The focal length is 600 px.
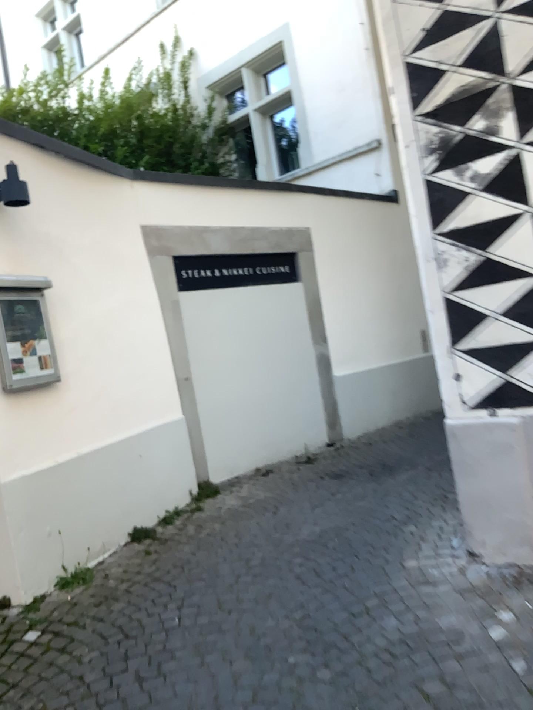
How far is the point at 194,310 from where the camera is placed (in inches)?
191

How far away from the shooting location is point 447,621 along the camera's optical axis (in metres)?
2.31

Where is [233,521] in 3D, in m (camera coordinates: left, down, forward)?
(0.20, 1.10, 3.77)

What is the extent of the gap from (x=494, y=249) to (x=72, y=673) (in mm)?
2412

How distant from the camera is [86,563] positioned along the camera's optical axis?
3316 mm

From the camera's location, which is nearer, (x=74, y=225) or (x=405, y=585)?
(x=405, y=585)

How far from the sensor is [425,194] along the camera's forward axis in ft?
8.82

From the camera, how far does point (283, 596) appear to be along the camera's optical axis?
2674 mm

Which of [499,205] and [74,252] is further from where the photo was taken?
[74,252]

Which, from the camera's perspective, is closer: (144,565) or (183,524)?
(144,565)

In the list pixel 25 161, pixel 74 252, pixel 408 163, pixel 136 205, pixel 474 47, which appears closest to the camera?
pixel 474 47

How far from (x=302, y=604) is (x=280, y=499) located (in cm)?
154

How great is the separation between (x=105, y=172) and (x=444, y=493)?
3.16m

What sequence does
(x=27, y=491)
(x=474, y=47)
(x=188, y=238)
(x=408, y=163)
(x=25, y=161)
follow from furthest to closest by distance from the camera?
1. (x=188, y=238)
2. (x=25, y=161)
3. (x=27, y=491)
4. (x=408, y=163)
5. (x=474, y=47)

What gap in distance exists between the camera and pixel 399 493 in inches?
150

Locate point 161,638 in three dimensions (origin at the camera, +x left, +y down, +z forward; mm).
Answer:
(432, 1205, 2479)

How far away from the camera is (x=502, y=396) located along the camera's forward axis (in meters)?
2.61

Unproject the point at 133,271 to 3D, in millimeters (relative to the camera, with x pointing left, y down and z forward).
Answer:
(963, -551, 4367)

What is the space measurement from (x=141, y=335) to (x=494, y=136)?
2698 mm

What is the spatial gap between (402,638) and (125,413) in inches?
91.0

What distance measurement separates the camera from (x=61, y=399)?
11.1ft

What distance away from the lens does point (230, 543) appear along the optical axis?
11.1 feet

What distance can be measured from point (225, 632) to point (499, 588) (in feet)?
3.79
